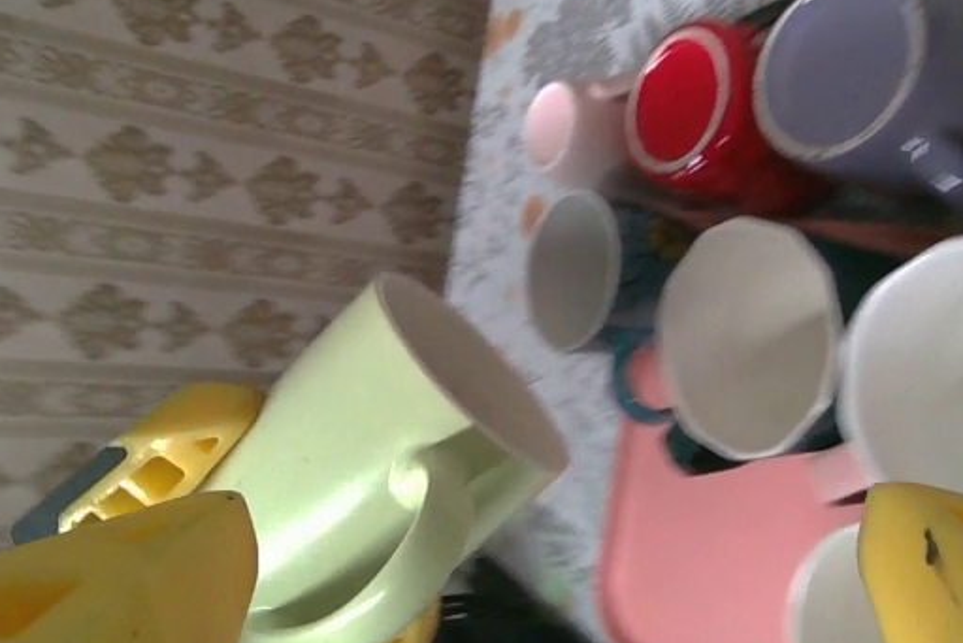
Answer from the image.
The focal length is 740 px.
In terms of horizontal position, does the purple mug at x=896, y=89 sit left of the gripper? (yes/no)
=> No
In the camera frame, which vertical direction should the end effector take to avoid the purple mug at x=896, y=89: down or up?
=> Down
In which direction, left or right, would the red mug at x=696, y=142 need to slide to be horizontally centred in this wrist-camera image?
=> Left
